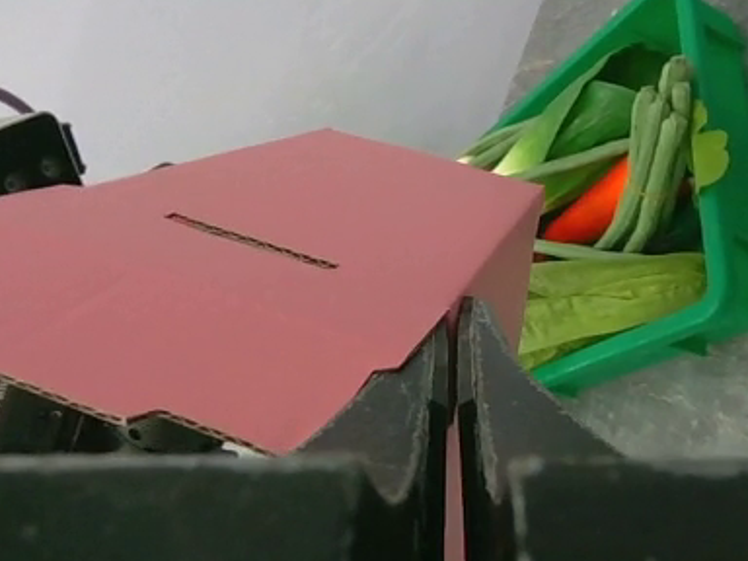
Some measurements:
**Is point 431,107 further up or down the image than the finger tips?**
Up.

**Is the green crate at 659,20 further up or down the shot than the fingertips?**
Up.

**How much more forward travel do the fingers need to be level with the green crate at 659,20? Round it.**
36 centimeters.

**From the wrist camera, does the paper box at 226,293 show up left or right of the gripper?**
Left.

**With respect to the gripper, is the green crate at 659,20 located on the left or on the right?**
Right.

